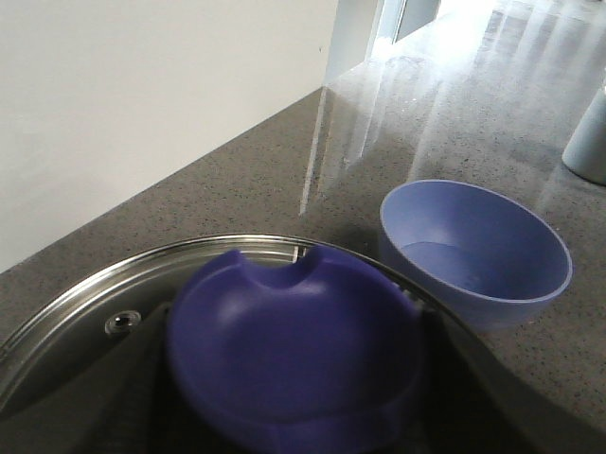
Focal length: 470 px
depth of the point at <346, 268> - 0.108m
the point at <59, 272> depth (from camera) - 0.357m
closest to lens, the point at <351, 154> or the point at <303, 392> - The point at <303, 392>
further back: the point at <535, 381> or the point at <269, 302> - The point at <535, 381>
the point at <574, 72> depth - 1.015m
3D dist the point at <351, 154> to the point at <303, 392> - 0.504m
